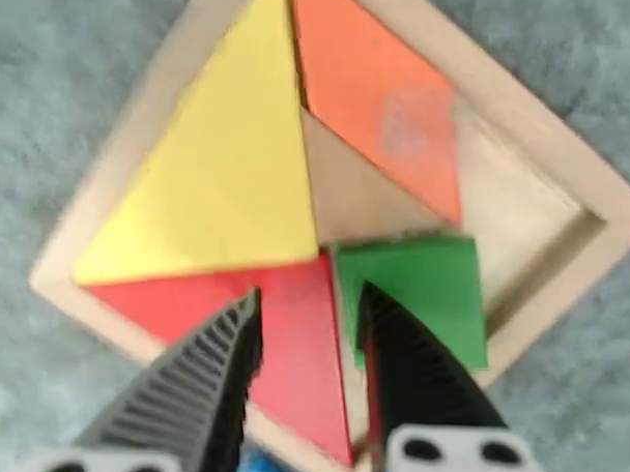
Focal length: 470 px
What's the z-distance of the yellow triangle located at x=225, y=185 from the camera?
12 cm.
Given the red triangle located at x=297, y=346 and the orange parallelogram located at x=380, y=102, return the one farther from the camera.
The red triangle.
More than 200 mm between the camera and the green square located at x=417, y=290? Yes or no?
No.
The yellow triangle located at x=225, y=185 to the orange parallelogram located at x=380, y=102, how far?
4 cm.
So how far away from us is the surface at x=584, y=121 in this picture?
11 cm.
